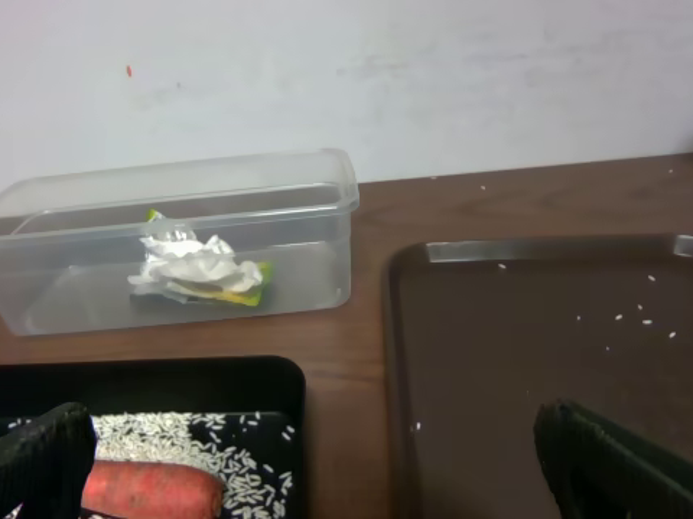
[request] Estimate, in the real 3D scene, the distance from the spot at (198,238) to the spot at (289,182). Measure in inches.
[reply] 5.5 inches
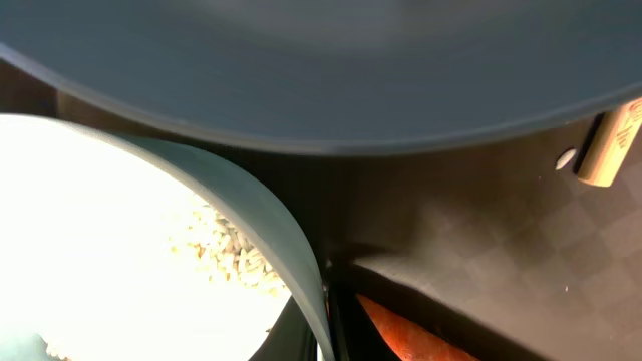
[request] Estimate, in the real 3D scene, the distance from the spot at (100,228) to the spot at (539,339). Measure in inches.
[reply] 5.7 inches
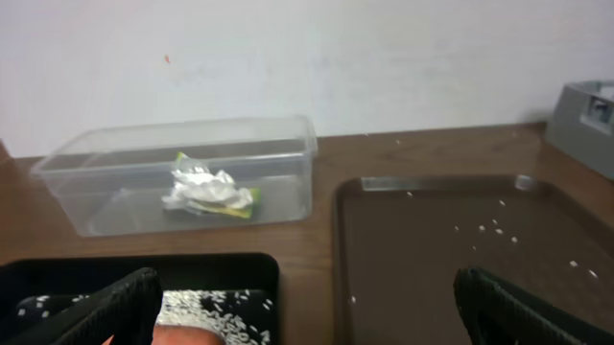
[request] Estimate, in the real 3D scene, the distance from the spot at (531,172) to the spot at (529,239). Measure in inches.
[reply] 6.9 inches
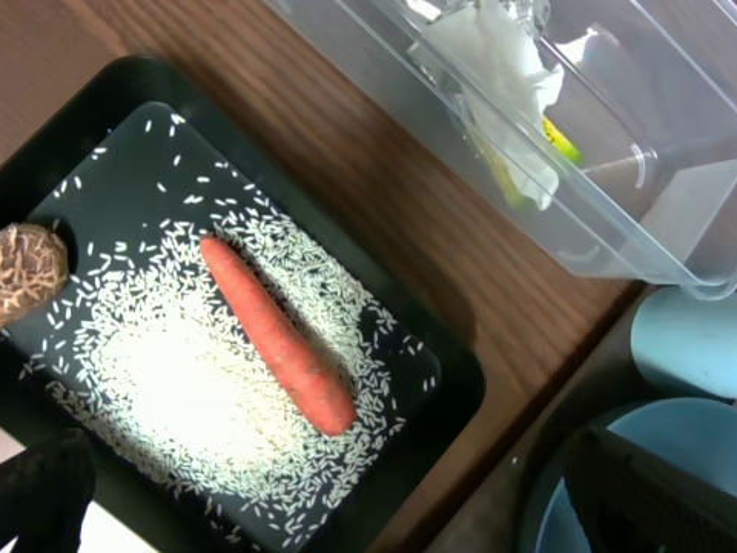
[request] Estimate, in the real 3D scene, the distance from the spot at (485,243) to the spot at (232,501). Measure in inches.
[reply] 9.0 inches
